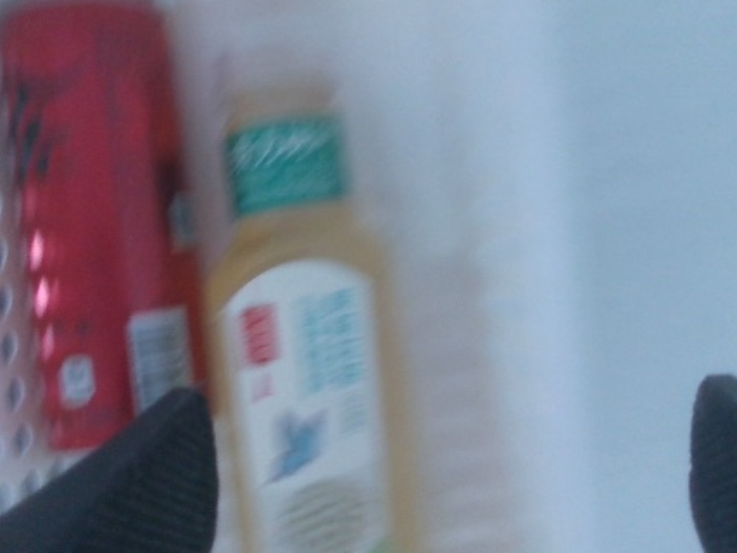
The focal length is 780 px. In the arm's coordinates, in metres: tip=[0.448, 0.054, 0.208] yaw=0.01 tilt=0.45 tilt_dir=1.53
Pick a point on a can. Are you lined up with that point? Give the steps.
Can: at (97, 227)
Where the gripper would land: (434, 347)
Offset right in the image ≈ -0.105 m
Offset up in the image ≈ 0.047 m
Image right, in the arm's axes = (cos(yaw), sin(yaw)) = (cos(0.01), sin(0.01)) = (1.000, 0.010)
Image up, in the arm's axes = (-sin(yaw), cos(yaw)) = (-0.010, 1.000)
Move = offset right · image right + offset up · image up = -0.105 · (1.000, 0.010) + 0.047 · (-0.010, 1.000) = (-0.105, 0.046) m
Target = tip + move = (0.448, 0.054) + (-0.105, 0.046) = (0.343, 0.100) m
Distance to move = √((-0.105)² + 0.046²) = 0.115 m
Lined up (within 0.02 m)? 0.115 ≥ 0.02, so no
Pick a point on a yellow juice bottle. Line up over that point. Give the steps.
Yellow juice bottle: at (296, 370)
Where the gripper would land: (434, 347)
Offset right in the image ≈ -0.042 m
Offset up in the image ≈ 0.000 m
Image right, in the arm's axes = (cos(yaw), sin(yaw)) = (cos(0.01), sin(0.01)) = (1.000, 0.010)
Image up, in the arm's axes = (-sin(yaw), cos(yaw)) = (-0.010, 1.000)
Move = offset right · image right + offset up · image up = -0.042 · (1.000, 0.010) + 0.000 · (-0.010, 1.000) = (-0.042, 0.000) m
Target = tip + move = (0.448, 0.054) + (-0.042, 0.000) = (0.406, 0.054) m
Distance to move = √((-0.042)² + 0.000²) = 0.042 m
Lined up already (within 0.02 m)? 0.042 ≥ 0.02, so no
